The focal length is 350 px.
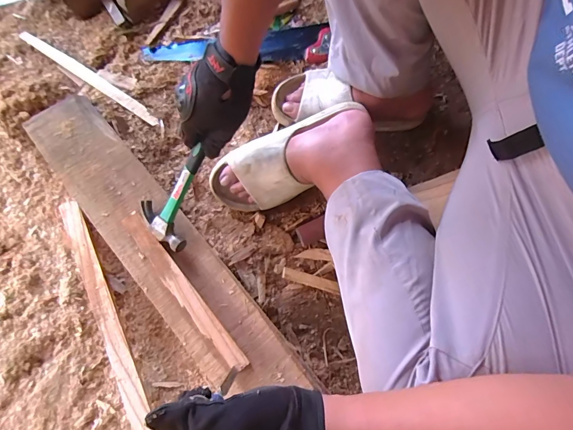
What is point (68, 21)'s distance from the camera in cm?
72.4

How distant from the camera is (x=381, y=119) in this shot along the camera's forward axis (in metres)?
0.634

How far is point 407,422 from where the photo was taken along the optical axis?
0.915 feet

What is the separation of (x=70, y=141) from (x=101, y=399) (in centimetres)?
43.9

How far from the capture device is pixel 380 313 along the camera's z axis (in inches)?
14.70

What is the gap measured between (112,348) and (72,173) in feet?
0.984

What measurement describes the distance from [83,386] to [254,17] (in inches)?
24.26

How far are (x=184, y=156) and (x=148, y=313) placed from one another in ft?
0.954

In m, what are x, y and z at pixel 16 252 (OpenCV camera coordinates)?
(-0.493, 0.069, 0.637)

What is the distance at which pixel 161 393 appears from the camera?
57.6cm

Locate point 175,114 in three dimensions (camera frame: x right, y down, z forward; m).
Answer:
(-0.215, -0.194, 0.678)

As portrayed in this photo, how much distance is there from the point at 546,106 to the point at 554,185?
0.315ft

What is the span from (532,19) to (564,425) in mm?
343

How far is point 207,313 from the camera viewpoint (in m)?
0.524

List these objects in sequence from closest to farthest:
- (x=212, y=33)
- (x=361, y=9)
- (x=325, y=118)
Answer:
(x=361, y=9) → (x=325, y=118) → (x=212, y=33)

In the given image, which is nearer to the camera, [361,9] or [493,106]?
[493,106]

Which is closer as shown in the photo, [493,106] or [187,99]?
[493,106]

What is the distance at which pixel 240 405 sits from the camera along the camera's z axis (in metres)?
0.288

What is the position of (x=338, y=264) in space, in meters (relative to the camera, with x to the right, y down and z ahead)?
(0.070, 0.066, 0.467)

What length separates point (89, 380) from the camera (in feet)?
1.911

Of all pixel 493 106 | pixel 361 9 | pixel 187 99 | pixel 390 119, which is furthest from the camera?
pixel 390 119

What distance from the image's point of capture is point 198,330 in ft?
1.730

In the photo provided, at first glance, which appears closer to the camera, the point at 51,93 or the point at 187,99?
the point at 187,99
